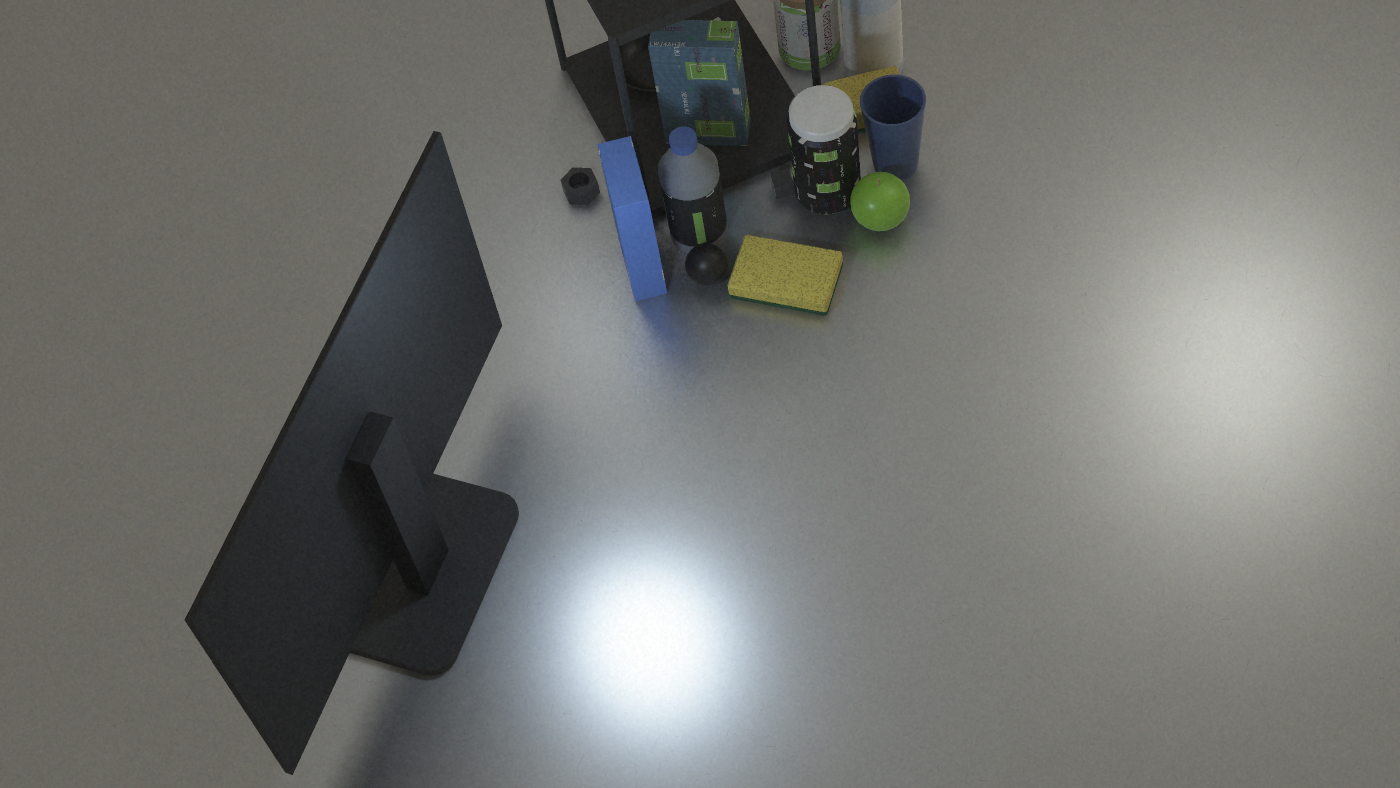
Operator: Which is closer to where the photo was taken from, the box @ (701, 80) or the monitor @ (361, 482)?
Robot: monitor
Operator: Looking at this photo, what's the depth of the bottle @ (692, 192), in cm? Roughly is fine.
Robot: 249
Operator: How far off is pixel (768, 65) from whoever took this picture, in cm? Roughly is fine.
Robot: 270
